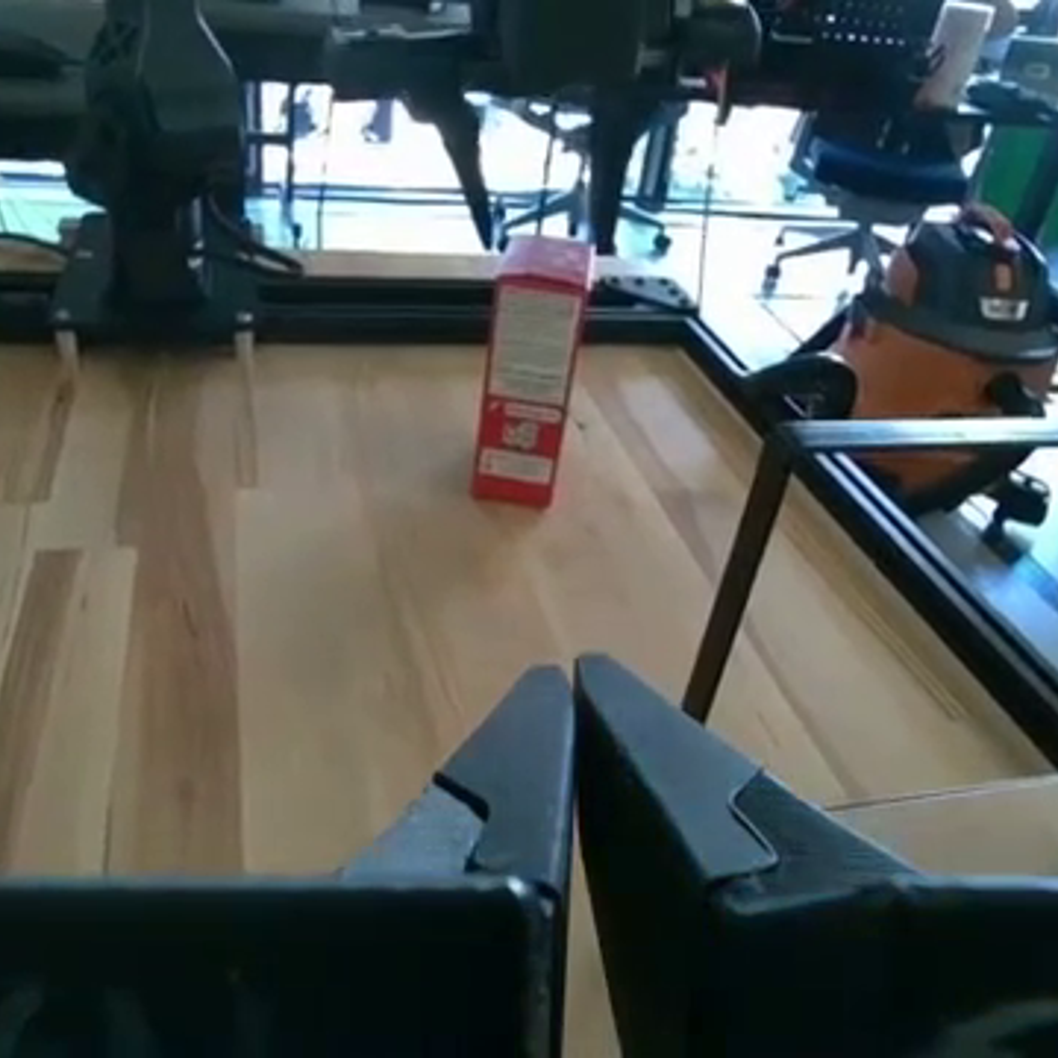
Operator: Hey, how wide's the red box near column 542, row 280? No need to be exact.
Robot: approx. 4 centimeters
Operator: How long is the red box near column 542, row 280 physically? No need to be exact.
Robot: approx. 13 centimeters
